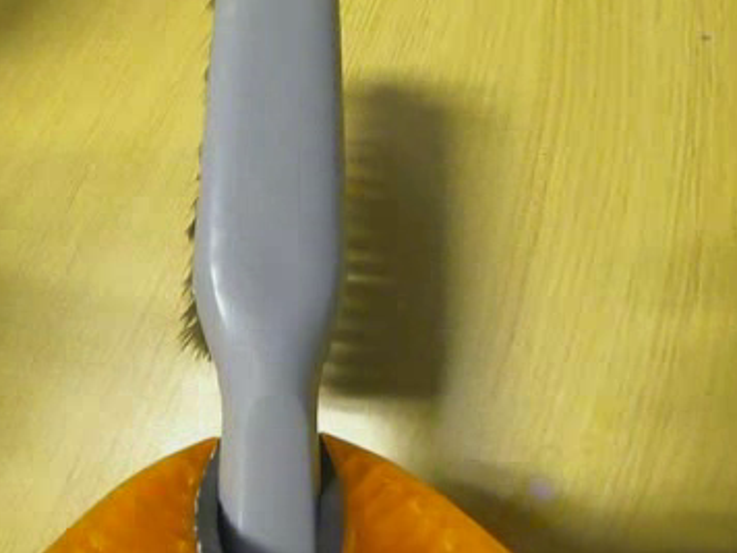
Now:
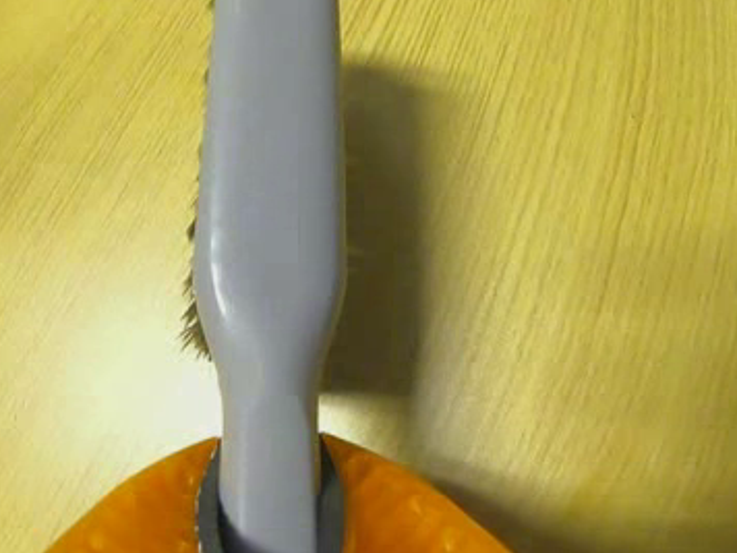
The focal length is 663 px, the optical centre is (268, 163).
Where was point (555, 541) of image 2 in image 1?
[557, 546]
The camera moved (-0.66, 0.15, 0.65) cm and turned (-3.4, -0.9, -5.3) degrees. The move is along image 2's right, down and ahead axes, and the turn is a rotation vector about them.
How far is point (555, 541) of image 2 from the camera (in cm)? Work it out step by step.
Same point in image 1: (557, 546)
Lens distortion: too large to triangulate
Estimated depth ≈ 13.0 cm
